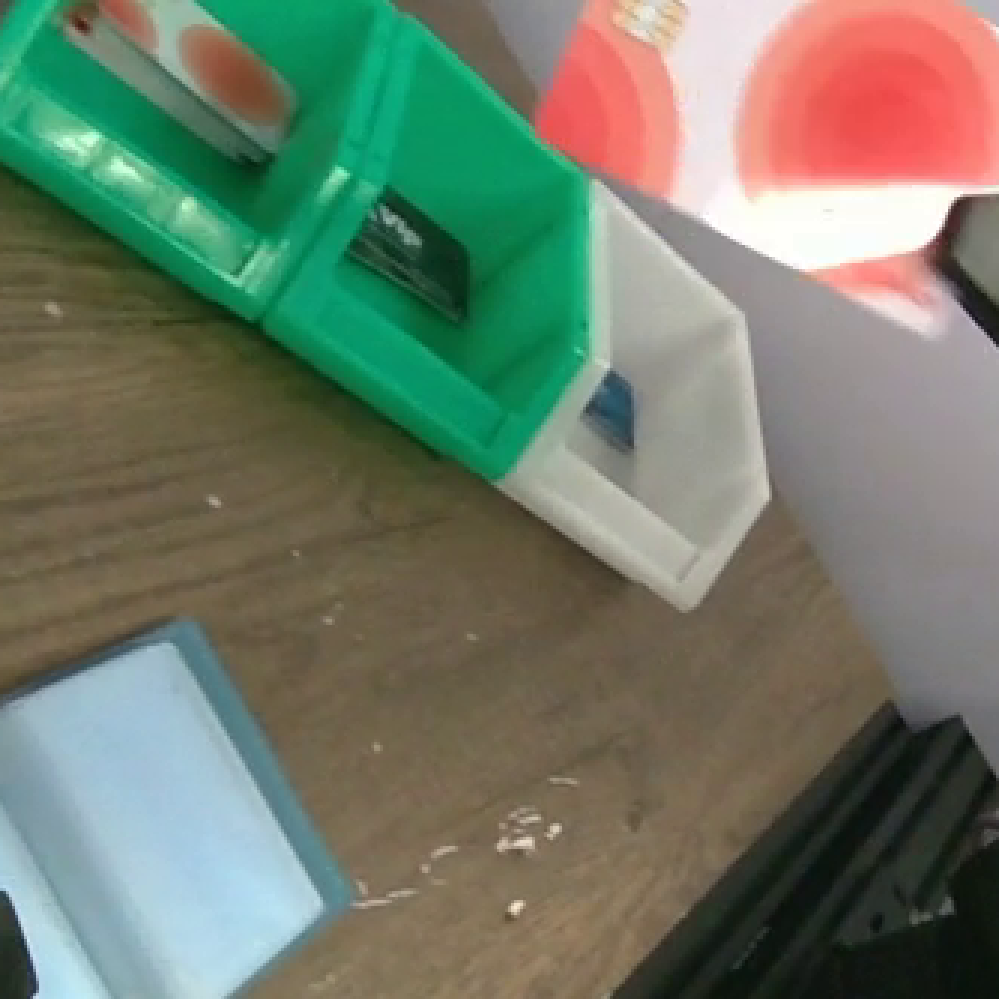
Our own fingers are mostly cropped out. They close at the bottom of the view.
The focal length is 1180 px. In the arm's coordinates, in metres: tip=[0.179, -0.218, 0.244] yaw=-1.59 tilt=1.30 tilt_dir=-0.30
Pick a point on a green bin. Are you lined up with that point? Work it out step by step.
Green bin: pixel (225, 222)
Where the gripper would land if it went straight down: below the picture
Error right in the picture ~ 0.010 m
Error up in the picture ~ 0.330 m
Picture right, in the arm's axes = (cos(yaw), sin(yaw)) = (cos(-1.59), sin(-1.59)) = (-0.019, -1.000)
Picture up, in the arm's axes = (-sin(yaw), cos(yaw)) = (1.000, -0.019)
Move = error right * picture right + error up * picture up = 0.010 * (-0.019, -1.000) + 0.330 * (1.000, -0.019) = (0.330, -0.016) m
New position = tip + move = (0.179, -0.218) + (0.330, -0.016) = (0.509, -0.234) m
Distance to move = sqrt(0.330**2 + (-0.016)**2) = 0.330 m
Lined up (within 0.02 m)? 0.330 >= 0.02, so no
